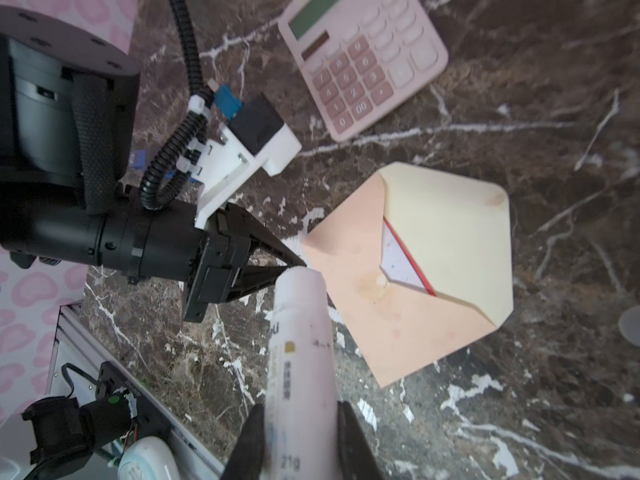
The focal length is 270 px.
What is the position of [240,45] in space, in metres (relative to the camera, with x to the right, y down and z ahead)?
(-0.113, -0.256, 0.370)

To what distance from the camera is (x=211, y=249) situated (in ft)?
0.534

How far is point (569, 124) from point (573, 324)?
0.139 m

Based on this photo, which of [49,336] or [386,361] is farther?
[49,336]

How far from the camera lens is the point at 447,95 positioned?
0.255 m

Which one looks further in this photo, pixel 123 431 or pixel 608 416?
pixel 123 431

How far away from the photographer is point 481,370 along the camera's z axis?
23.2 cm

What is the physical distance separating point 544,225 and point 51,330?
862 millimetres

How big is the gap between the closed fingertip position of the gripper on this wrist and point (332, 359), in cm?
1.8

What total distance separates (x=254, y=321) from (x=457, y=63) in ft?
1.075

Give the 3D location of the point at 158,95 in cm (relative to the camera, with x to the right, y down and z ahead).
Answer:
(-28.4, -23.7, 44.7)

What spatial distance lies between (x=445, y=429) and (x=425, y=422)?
0.050ft

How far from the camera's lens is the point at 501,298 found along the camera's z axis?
22.8 cm

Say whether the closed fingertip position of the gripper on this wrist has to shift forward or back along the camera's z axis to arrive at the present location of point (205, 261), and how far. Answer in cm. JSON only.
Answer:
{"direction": "forward", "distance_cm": 7.1}

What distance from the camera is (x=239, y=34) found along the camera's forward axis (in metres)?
0.372

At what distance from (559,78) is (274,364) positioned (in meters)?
0.284

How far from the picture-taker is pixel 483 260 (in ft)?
0.772

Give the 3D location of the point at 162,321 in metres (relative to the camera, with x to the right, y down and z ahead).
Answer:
(-0.252, 0.122, 0.407)

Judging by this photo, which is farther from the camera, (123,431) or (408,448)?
(123,431)

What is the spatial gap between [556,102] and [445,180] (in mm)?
90

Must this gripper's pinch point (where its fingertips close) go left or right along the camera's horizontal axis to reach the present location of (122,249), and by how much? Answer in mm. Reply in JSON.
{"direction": "left", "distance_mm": 116}

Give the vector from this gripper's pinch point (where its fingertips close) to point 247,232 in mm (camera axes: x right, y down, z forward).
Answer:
(-42, -55, 90)

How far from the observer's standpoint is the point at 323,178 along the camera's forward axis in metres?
0.303

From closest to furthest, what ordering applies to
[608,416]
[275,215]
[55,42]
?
[55,42]
[608,416]
[275,215]

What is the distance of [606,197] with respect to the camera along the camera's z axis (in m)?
0.208

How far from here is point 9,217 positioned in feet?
0.428

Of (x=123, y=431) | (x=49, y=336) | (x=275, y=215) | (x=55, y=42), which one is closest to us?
(x=55, y=42)
